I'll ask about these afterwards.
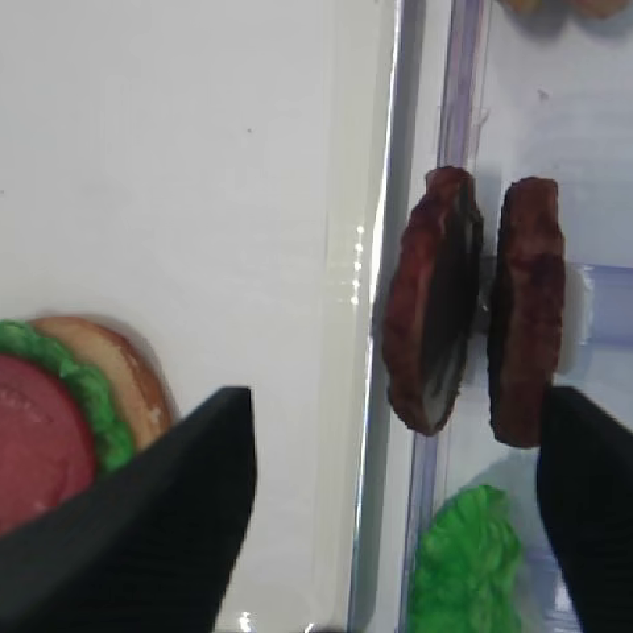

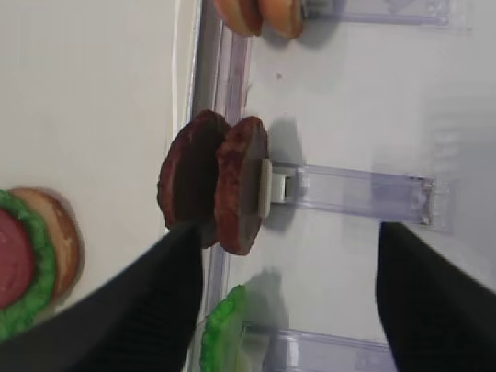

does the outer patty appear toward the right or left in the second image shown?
left
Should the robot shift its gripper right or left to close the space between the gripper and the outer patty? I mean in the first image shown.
right
